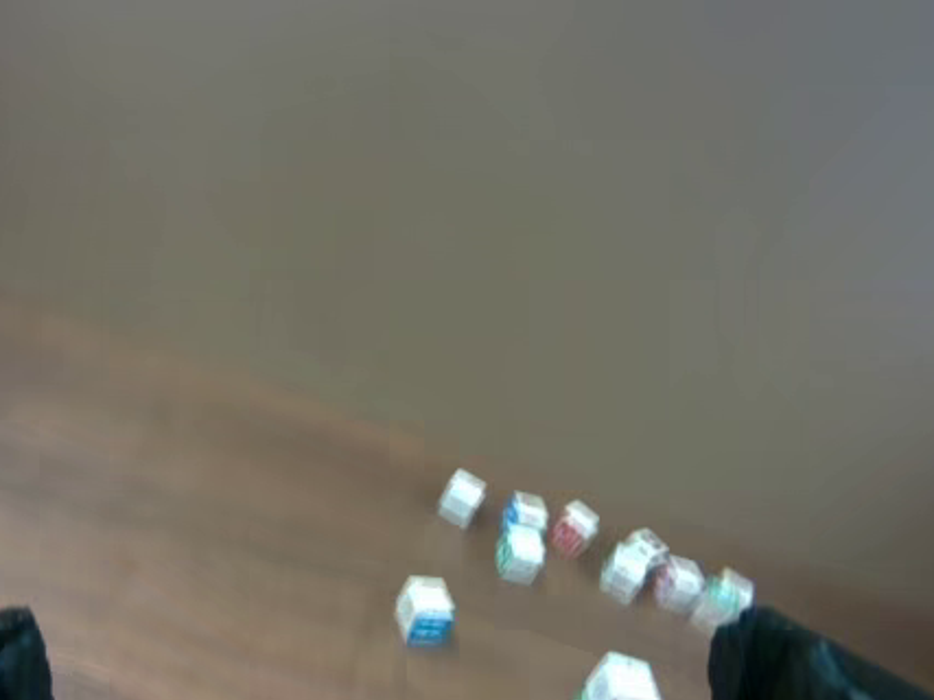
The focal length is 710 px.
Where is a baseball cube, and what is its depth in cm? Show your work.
Location: (425, 602)
Edge pixels: (425, 578), (425, 644)
Size in the image = 644 − 578 = 66 px
True size ≈ 4.7 cm
Depth = focal length × true size / size in the image = 710 × 4.7 / 66 = 50.6 cm
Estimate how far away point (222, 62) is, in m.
0.589
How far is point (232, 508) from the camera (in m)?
0.583
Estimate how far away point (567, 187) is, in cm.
62.8
